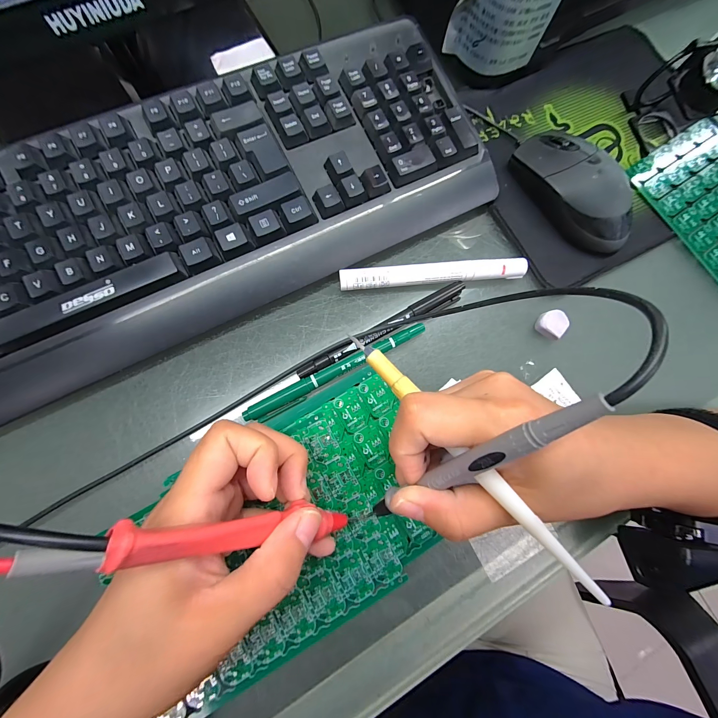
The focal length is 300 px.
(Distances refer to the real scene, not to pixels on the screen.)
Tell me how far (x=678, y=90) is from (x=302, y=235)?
1.068 ft

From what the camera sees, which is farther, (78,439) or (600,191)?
(600,191)

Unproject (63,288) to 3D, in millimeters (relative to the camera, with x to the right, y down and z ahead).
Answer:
(-185, -44, 188)

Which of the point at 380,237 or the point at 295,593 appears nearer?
the point at 295,593

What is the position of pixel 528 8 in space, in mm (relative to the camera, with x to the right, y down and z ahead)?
(124, -257, 221)

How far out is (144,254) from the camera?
195 millimetres

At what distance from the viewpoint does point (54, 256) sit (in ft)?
0.618

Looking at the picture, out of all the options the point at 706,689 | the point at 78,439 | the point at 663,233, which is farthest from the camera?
the point at 706,689

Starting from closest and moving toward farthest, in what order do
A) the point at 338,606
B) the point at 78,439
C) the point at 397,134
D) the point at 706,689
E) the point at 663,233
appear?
the point at 338,606 < the point at 78,439 < the point at 397,134 < the point at 663,233 < the point at 706,689

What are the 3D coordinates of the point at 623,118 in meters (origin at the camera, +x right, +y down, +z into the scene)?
(0.247, -0.225, 0.282)

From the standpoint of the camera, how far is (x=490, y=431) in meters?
0.119

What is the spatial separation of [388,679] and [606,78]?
0.527 meters

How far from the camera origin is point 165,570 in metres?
0.110

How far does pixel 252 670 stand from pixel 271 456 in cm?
13.2

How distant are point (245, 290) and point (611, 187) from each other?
0.917 ft

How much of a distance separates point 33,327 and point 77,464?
3.53 inches

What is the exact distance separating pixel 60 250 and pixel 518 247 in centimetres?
32.4

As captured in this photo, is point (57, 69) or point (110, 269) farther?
point (57, 69)

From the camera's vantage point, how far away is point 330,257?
223 millimetres

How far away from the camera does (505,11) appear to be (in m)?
0.223

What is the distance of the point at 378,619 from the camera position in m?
0.192

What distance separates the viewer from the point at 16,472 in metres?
0.195

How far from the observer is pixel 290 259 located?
214 millimetres
